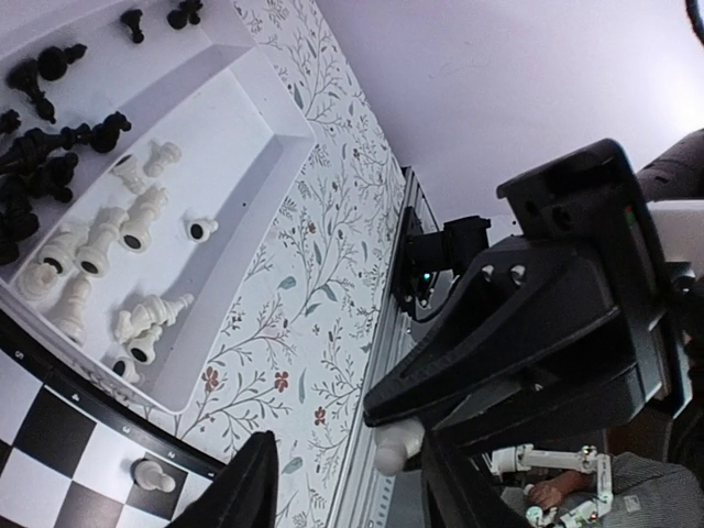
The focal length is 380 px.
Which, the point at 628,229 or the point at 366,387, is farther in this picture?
the point at 366,387

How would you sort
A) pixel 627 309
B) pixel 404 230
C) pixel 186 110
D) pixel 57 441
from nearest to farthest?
pixel 627 309, pixel 57 441, pixel 186 110, pixel 404 230

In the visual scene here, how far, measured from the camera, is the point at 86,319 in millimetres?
157

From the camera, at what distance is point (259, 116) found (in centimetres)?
31.8

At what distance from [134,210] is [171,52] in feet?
0.438

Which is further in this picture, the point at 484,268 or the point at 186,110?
the point at 186,110

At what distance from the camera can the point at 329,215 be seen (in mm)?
404

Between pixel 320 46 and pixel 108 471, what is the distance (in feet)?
1.733

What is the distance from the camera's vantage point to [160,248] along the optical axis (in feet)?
0.682

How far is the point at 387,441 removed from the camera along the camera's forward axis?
3.78 inches

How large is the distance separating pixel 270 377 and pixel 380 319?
217mm

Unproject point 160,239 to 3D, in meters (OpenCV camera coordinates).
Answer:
(-0.115, -0.012, 0.209)

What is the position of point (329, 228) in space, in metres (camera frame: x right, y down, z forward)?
(-0.021, -0.033, 0.399)

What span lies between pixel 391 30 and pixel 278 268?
457 millimetres

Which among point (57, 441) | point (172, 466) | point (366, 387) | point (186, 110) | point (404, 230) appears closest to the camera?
point (57, 441)

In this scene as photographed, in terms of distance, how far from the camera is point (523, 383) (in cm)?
10.2

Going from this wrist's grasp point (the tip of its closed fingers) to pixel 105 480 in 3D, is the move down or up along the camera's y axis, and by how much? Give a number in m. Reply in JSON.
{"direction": "down", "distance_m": 0.053}

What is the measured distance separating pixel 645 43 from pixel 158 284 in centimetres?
74.8

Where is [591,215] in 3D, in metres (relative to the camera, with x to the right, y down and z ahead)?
(0.063, -0.011, 0.084)

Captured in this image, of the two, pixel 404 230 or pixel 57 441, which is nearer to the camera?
pixel 57 441

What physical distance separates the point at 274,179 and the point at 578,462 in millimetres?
1038

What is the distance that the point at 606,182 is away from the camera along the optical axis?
0.088 meters

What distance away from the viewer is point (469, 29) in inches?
19.85

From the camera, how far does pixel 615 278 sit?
3.26 inches

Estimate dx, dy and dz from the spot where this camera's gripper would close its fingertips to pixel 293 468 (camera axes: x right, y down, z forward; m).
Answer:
(-0.046, 0.119, 0.179)

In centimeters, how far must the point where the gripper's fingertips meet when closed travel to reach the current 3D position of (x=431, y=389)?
2.8

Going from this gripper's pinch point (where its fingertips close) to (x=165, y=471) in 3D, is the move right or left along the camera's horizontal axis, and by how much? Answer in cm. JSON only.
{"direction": "left", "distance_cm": 9.8}
